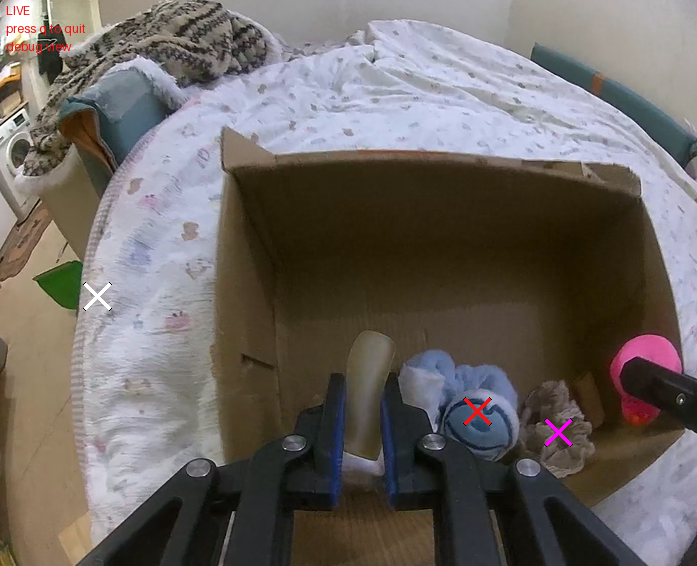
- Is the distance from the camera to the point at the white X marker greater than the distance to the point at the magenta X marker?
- Yes
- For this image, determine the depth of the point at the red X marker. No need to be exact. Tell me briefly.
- The point at the red X marker sits about 14 centimetres away.
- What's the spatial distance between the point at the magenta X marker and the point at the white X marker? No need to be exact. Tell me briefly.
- ~39 centimetres
